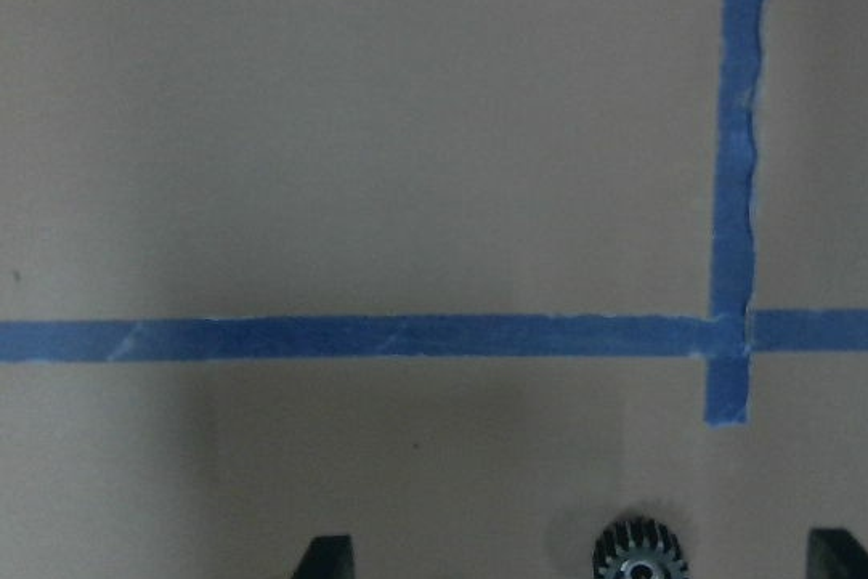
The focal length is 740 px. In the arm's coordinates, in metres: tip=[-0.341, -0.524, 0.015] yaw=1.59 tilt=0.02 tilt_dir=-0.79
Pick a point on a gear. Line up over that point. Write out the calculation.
Gear: at (642, 573)
Where the gripper would land: (571, 510)
Error right in the picture: about 0.016 m
Error up in the picture: about -0.013 m
Picture right, in the arm's axes = (cos(yaw), sin(yaw)) = (cos(1.59), sin(1.59)) = (-0.019, 1.000)
Picture up, in the arm's axes = (-sin(yaw), cos(yaw)) = (-1.000, -0.019)
Move = error right * picture right + error up * picture up = 0.016 * (-0.019, 1.000) + (-0.013) * (-1.000, -0.019) = (0.013, 0.016) m
Goal = tip + move = (-0.341, -0.524) + (0.013, 0.016) = (-0.328, -0.508) m
Length of the move = sqrt(0.013^2 + 0.016^2) = 0.021 m
Lined up already (within 0.02 m)? 0.021 >= 0.02, so no
